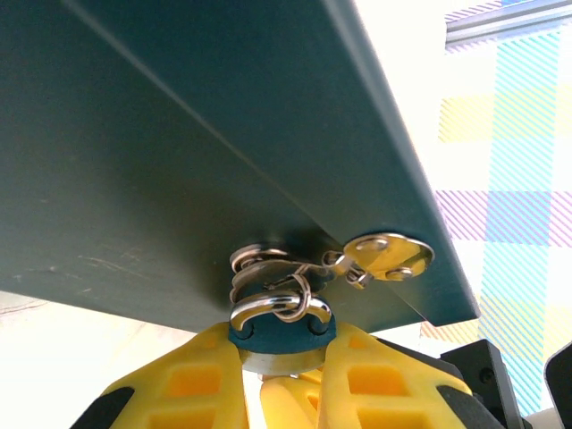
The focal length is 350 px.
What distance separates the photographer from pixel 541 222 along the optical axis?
0.547 metres

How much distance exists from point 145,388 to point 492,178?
2.180 ft

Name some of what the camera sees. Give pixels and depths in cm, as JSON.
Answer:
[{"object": "padlock", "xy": [279, 326], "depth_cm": 8.5}]

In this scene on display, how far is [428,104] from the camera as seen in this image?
20.75 inches

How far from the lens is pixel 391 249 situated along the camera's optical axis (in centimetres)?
7.0

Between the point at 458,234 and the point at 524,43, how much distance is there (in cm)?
34.7

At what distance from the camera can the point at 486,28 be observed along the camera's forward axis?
61.0cm

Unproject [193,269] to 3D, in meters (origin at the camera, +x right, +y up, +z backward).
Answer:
(-0.022, -0.014, -0.089)

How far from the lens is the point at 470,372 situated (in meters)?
0.147

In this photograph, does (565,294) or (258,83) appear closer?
(258,83)

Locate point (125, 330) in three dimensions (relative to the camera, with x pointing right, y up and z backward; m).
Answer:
(-0.063, -0.046, -0.141)

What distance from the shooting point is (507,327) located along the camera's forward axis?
21.69 inches

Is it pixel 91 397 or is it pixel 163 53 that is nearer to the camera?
pixel 163 53

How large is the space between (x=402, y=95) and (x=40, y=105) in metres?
0.434

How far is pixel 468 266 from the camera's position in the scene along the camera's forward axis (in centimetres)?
59.4

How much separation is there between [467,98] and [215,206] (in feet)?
2.308

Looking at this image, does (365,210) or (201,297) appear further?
(201,297)

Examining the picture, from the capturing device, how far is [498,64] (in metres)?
0.615
